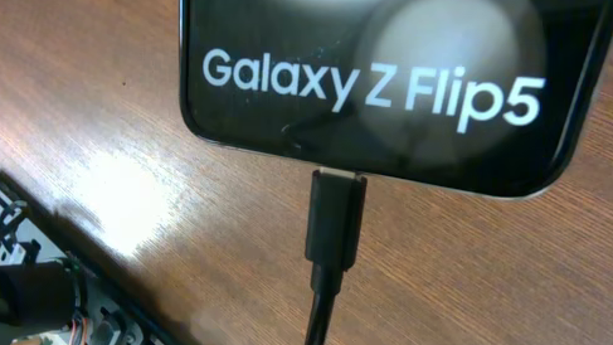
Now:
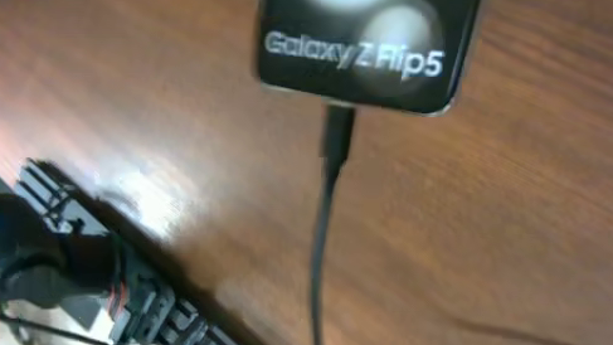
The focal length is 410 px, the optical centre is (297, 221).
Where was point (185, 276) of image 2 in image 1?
[156, 306]
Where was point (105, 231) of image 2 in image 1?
[61, 256]
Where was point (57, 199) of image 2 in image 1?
[10, 215]
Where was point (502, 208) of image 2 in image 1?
[525, 238]
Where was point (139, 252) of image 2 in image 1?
[103, 277]
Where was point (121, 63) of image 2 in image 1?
[74, 55]
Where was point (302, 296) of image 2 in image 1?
[288, 334]
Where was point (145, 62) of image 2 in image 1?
[100, 53]
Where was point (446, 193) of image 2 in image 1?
[456, 218]
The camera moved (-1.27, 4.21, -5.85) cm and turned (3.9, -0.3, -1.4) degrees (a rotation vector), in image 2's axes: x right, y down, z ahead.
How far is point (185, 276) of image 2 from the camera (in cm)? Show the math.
In image 1: (156, 306)
Lens distortion: small
Corrected for the turn = (156, 306) rotated by (-3.9, 0.3, 1.4) degrees = (154, 332)
Shift in y = 332 − 276 = 56 px
Pixels from centre = 332 − 221 = 111 px
Depth = (focal length × move down − pixels from centre × move ahead) ÷ shift = (410 × 4.21 − 111 × (-5.85)) ÷ 56 = (1726.1 − (-649.35)) ÷ 56 = 2375.45 ÷ 56 = 42.4 cm
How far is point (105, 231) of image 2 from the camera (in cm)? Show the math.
In image 1: (61, 256)
Lens distortion: small
Corrected for the turn = (61, 256) rotated by (-3.9, 0.3, 1.4) degrees = (61, 278)
Shift in y = 278 − 231 = 47 px
Pixels from centre = 278 − 221 = 57 px
Depth = (focal length × move down − pixels from centre × move ahead) ÷ shift = (410 × 4.21 − 57 × (-5.85)) ÷ 47 = (1726.1 − (-333.45)) ÷ 47 = 2059.55 ÷ 47 = 43.8 cm
